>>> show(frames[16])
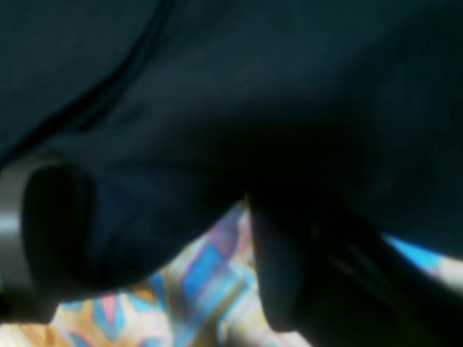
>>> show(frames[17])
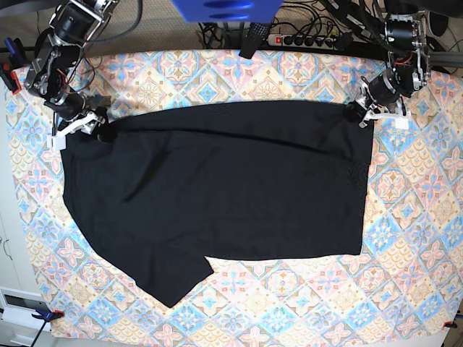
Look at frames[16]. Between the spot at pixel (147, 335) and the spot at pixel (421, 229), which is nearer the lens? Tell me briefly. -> the spot at pixel (421, 229)
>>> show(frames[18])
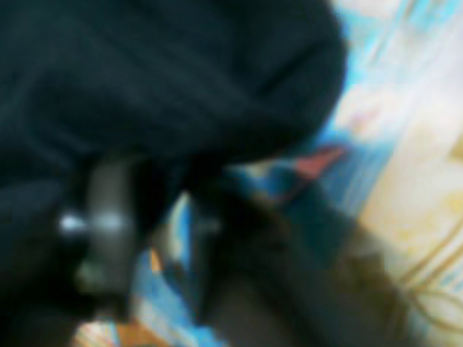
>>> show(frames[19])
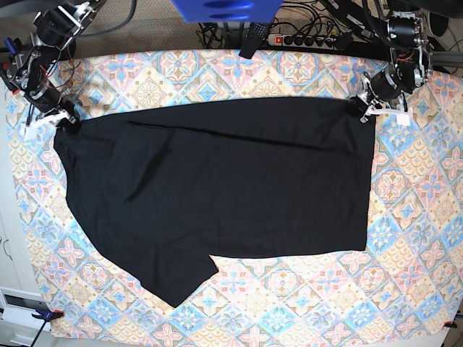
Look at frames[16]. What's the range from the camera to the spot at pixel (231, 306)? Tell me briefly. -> Maybe 120 mm.
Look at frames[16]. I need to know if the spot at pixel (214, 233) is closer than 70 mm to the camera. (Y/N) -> N
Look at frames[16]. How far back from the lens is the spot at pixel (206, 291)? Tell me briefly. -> Depth: 123 mm.
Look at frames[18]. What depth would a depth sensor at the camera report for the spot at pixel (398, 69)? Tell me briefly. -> 100 mm or so.
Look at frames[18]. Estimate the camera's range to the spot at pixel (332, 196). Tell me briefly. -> It's 104 mm away.
